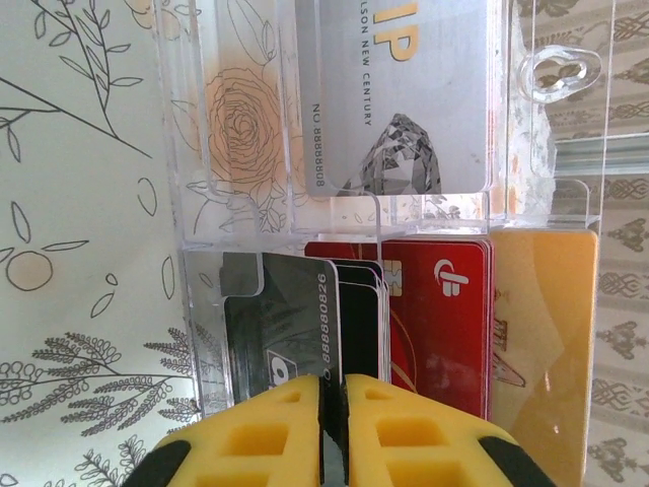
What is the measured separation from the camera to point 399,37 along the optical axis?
113 mm

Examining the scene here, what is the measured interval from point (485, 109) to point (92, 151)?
0.340 ft

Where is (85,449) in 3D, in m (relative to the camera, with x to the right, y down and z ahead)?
(-0.064, 0.055, 0.104)

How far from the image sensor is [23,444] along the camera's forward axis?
9.3 cm

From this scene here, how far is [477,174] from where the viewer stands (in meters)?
0.11

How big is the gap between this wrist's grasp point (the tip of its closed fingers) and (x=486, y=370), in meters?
0.05

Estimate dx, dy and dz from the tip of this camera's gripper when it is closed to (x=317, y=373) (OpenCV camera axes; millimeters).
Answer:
(-3, -4, 2)

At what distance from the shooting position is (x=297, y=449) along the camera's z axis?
61mm

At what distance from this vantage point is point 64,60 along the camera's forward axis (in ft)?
0.31

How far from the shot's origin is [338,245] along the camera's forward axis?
0.12 meters

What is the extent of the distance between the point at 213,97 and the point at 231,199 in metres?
0.03

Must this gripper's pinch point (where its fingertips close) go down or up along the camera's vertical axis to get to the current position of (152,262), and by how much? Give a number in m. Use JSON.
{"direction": "up", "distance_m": 0.030}

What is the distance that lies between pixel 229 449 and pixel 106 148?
0.267ft

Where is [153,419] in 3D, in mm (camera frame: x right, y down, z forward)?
(-52, 53, 118)

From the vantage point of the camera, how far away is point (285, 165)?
0.501ft

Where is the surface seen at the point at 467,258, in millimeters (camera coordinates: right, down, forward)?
(40, 4, 112)

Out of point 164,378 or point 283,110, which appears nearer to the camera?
point 164,378

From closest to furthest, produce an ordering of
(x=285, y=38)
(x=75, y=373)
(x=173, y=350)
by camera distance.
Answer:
1. (x=75, y=373)
2. (x=173, y=350)
3. (x=285, y=38)

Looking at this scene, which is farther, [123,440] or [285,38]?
[285,38]

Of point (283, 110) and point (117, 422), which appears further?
point (283, 110)

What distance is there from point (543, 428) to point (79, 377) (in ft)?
0.47

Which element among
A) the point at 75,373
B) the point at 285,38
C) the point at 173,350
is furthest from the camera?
the point at 285,38

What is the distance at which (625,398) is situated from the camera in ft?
1.54

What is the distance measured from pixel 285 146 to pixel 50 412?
0.360 feet

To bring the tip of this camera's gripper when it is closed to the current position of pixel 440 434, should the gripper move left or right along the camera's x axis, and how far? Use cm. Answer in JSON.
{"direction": "right", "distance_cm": 1.8}

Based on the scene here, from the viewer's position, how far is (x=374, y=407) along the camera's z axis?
0.07 metres

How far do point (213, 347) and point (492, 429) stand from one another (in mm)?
95
